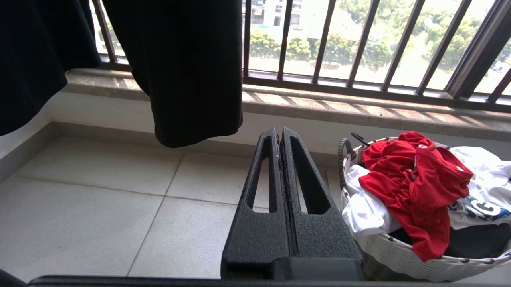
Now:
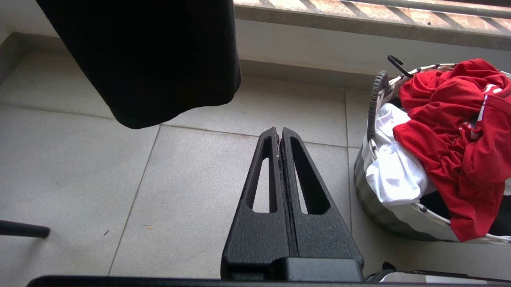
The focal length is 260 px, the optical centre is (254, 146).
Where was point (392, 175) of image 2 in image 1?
[361, 210]
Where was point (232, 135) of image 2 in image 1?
[228, 205]
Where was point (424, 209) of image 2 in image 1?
[391, 237]
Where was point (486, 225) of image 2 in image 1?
[441, 248]
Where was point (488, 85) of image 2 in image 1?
[419, 145]
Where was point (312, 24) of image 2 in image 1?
[294, 115]
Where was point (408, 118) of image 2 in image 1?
[368, 171]
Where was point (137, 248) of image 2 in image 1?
out of view
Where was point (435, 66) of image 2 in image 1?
[386, 138]
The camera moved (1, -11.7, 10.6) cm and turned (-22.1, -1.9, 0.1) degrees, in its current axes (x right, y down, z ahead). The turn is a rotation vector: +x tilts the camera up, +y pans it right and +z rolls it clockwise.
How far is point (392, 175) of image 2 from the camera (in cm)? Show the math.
In image 1: (361, 210)
Lens distortion: small
With the camera's turn undone = (361, 210) rotated by (22.1, 1.9, -0.1) degrees = (369, 108)
Parallax in y = 108 − 175 = -67 px
Pixels from centre = 108 − 146 = -38 px
Depth = (focal length × move down − pixels from centre × move ahead) / parallax = (260 × (-11.7) − (-38) × 10.6) / (-67) = (-3042 − (-402.8)) / (-67) = -2639.2 / (-67) = 39.4 cm
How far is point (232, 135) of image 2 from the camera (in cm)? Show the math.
In image 1: (228, 205)
Lens distortion: small
With the camera's turn undone = (228, 205) rotated by (22.1, 1.9, -0.1) degrees = (237, 103)
Parallax in y = 103 − 135 = -32 px
Pixels from centre = 103 − 146 = -43 px
Depth = (focal length × move down − pixels from centre × move ahead) / parallax = (260 × (-11.7) − (-43) × 10.6) / (-32) = (-3042 − (-455.8)) / (-32) = -2586.2 / (-32) = 80.8 cm
